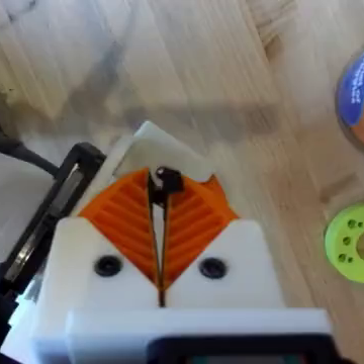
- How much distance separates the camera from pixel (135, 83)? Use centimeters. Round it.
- The camera is 39 cm from pixel (135, 83).
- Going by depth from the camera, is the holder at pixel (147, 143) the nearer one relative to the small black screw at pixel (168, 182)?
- No
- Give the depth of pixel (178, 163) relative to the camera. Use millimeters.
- 219 mm from the camera.
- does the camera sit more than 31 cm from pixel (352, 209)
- Yes
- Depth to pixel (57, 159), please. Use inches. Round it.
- I'd estimate 15 in.
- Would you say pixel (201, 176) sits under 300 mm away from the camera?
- Yes
